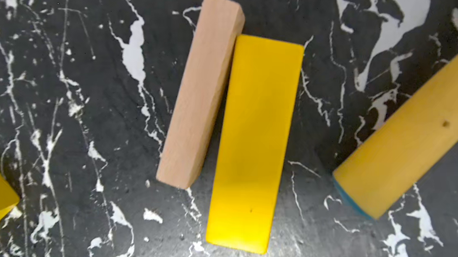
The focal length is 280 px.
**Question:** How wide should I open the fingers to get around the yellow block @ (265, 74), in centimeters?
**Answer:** roughly 2.9 cm

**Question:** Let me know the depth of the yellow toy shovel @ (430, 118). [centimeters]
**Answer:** roughly 10.7 cm

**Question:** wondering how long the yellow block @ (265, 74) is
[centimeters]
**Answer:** roughly 9.0 cm

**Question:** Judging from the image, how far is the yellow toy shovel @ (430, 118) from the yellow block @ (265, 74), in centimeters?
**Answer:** roughly 6.6 cm

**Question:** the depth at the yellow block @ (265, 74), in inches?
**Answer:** roughly 4.7 in

